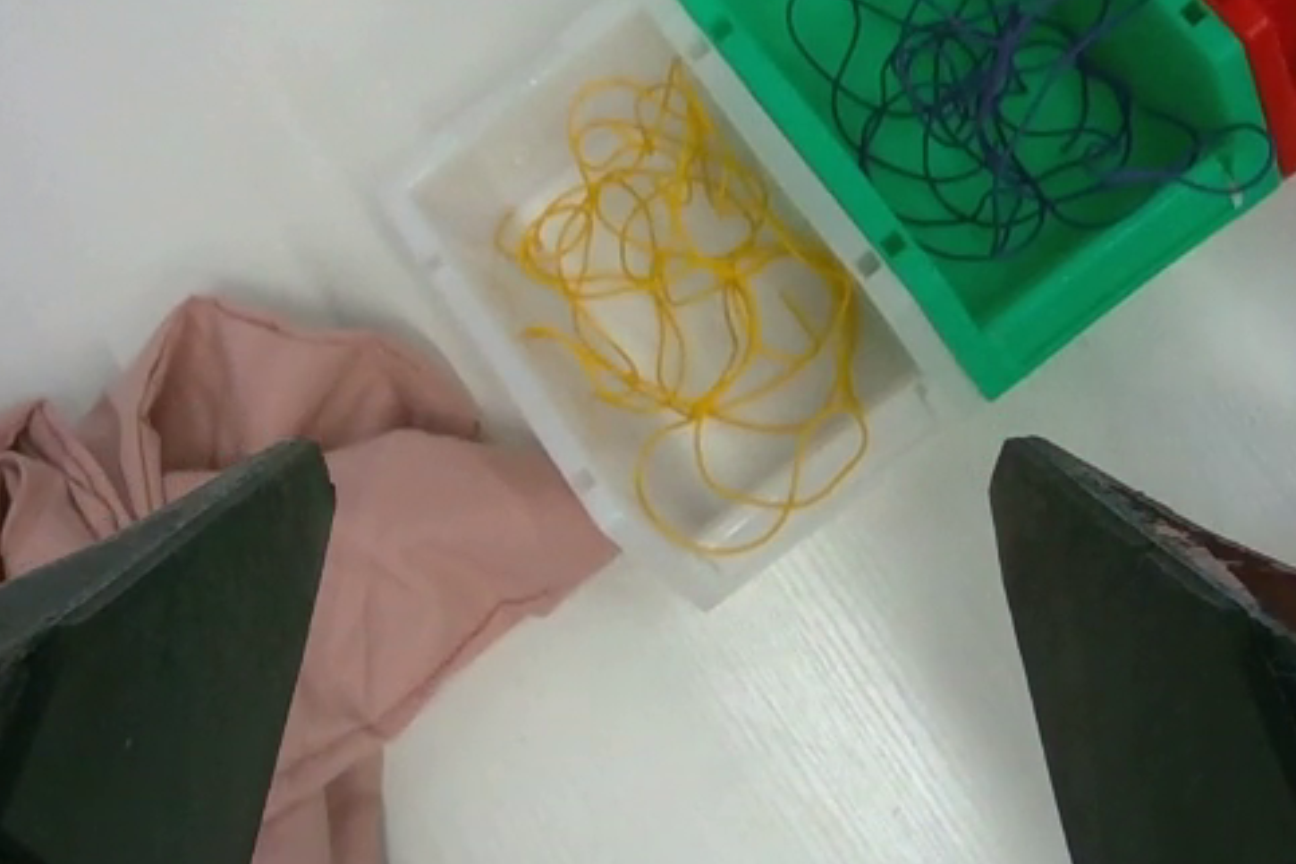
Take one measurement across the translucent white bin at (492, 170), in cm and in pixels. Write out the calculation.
Physical size ≈ 12.3 cm
Edge pixels: (524, 413), (815, 181)
Apparent size = sqrt((815 - 524)^2 + (413 - 181)^2) = 372 px
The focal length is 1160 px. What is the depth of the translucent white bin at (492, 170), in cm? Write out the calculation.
Depth = focal length * physical size / apparent size = 1160 * 12.3 / 372 = 38.4 cm
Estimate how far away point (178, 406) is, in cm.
47.0
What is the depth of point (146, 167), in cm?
49.9
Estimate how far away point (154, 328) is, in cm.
48.9
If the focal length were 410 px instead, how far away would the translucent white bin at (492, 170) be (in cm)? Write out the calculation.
Depth = focal length * physical size / apparent size = 410 * 12.3 / 372 = 13.6 cm
